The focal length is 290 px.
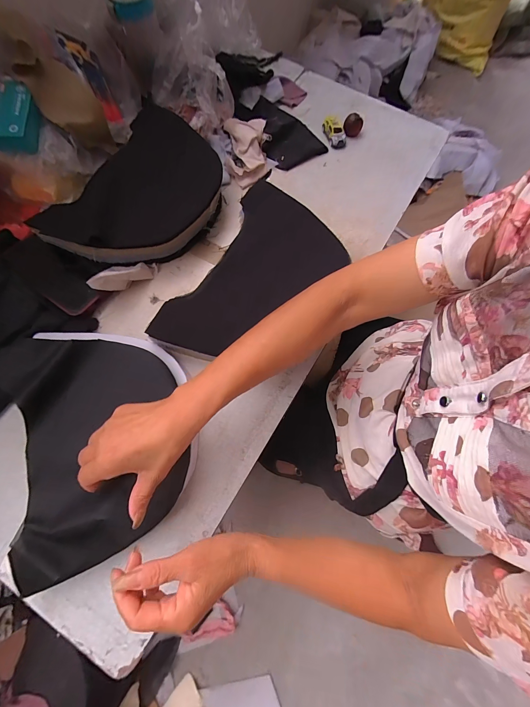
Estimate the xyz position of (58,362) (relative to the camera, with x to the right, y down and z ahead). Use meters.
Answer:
(-0.258, 0.011, 0.360)

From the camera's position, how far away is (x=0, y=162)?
443mm

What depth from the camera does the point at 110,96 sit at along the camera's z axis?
523mm

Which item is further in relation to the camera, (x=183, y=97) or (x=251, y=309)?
(x=183, y=97)

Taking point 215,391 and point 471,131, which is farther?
point 471,131

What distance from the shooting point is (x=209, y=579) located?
0.252 m

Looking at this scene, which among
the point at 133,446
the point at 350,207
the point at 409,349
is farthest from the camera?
the point at 350,207

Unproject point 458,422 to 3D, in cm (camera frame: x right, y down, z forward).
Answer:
(17.2, 6.1, 25.5)

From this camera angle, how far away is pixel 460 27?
1.144 metres

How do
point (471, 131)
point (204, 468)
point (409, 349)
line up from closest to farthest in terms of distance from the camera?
1. point (204, 468)
2. point (409, 349)
3. point (471, 131)

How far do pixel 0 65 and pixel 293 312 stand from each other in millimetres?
605

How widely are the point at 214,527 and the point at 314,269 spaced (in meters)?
0.378

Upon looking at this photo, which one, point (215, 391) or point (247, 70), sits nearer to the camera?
point (215, 391)

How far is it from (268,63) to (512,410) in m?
0.801

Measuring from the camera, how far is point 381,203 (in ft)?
1.693

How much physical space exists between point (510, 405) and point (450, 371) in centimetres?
6.7

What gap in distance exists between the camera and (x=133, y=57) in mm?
473

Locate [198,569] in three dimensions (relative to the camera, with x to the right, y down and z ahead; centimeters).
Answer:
(-5.8, 18.8, 24.9)

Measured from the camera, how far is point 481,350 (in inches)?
9.27

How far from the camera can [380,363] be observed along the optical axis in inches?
18.05

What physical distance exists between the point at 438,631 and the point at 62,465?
424 mm

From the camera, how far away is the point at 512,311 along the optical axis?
0.212 meters

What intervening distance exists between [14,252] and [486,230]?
59.6cm
